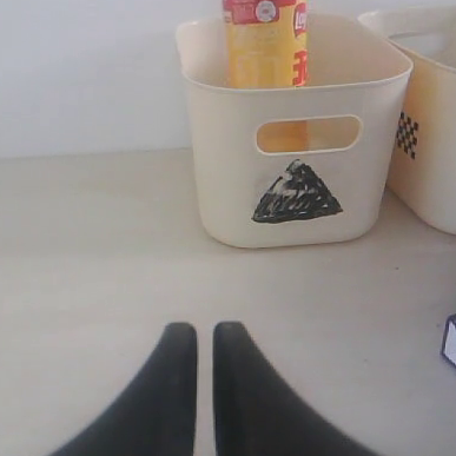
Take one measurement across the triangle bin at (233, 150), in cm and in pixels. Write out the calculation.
Actual size ≈ 15.7 cm
Edge pixels: (191, 136), (398, 124)
Apparent size = √((398 - 191)² + (136 - 124)²) = 207 px
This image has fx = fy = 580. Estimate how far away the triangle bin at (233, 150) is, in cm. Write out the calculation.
Depth = focal length · actual size / apparent size = 580 · 15.7 / 207 = 44.0 cm
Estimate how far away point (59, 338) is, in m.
0.407
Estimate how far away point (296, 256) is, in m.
0.486
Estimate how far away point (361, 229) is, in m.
0.497
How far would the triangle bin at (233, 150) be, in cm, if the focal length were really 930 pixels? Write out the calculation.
Depth = focal length · actual size / apparent size = 930 · 15.7 / 207 = 70.5 cm
